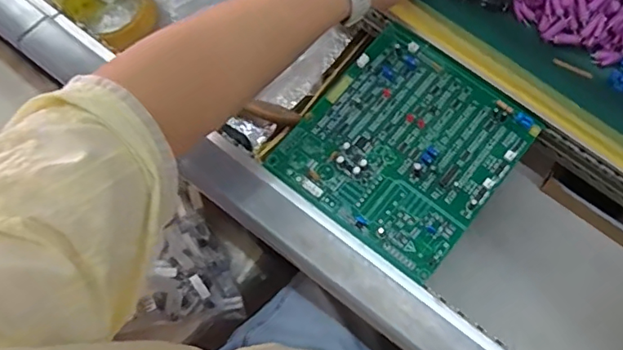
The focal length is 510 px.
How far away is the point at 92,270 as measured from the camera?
0.31 meters

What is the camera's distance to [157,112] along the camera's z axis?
15.90 inches

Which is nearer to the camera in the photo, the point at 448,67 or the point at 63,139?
the point at 63,139

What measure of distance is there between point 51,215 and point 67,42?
29.7cm

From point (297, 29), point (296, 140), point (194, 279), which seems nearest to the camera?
point (297, 29)

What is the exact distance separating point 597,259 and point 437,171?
0.24 meters

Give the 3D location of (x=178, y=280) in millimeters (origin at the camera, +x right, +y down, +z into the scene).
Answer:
(-143, 120, 604)

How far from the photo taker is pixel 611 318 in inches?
19.10

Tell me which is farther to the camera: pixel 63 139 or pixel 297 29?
pixel 297 29

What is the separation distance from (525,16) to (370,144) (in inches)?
7.66

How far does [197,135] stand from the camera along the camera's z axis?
1.393ft

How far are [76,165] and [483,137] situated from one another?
1.016 feet

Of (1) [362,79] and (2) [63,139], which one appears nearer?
(2) [63,139]

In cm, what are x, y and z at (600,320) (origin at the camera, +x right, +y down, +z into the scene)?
(31.5, 15.8, 49.0)

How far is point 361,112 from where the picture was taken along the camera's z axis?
470 mm

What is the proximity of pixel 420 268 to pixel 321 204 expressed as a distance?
0.10 meters

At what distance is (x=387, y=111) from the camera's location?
46.8 centimetres

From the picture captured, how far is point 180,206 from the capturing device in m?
0.63

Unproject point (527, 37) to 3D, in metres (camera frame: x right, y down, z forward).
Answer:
(0.206, -0.132, 0.462)

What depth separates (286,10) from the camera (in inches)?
16.49

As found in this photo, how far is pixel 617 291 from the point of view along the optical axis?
490 mm

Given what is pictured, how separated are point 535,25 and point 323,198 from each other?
0.849ft

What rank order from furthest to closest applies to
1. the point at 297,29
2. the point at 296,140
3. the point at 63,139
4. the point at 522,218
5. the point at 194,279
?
the point at 194,279
the point at 522,218
the point at 296,140
the point at 297,29
the point at 63,139
